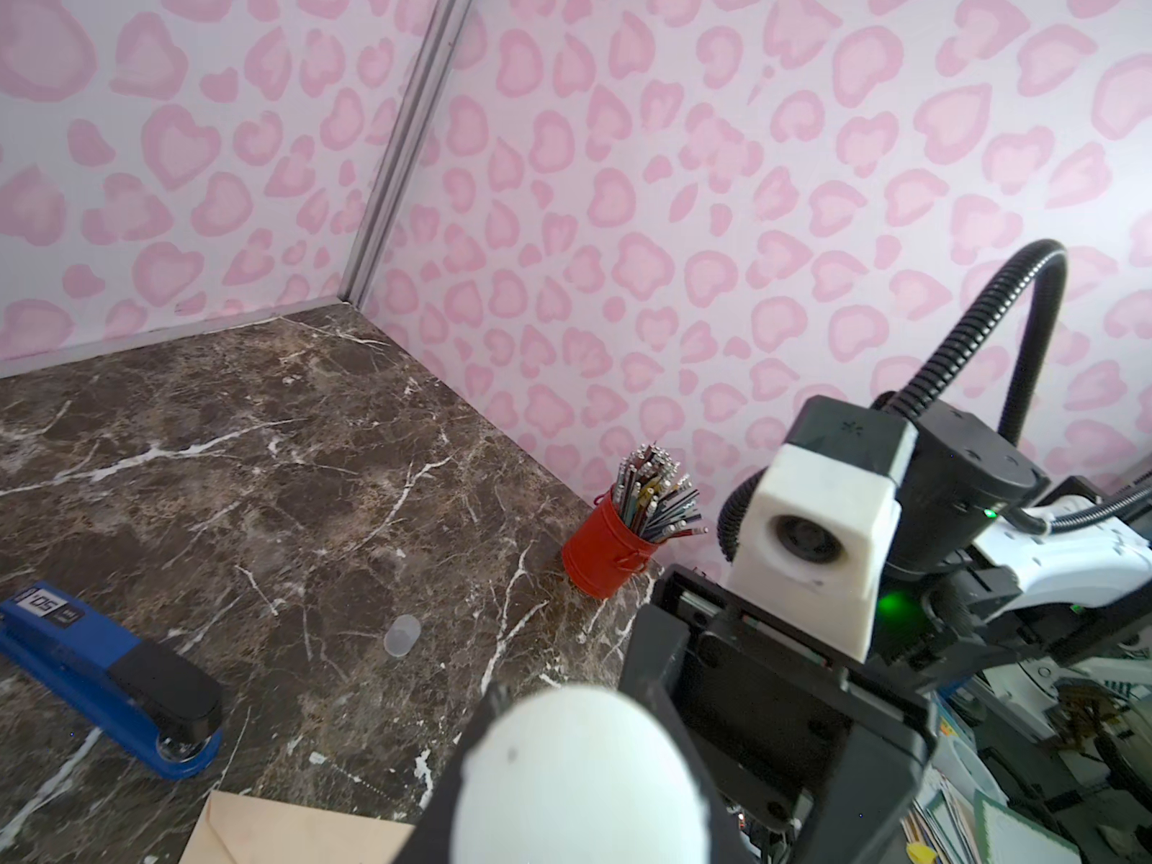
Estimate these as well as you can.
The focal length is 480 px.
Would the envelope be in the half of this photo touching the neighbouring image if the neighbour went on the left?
yes

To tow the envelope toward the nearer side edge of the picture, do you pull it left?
yes

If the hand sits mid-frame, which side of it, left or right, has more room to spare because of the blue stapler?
right

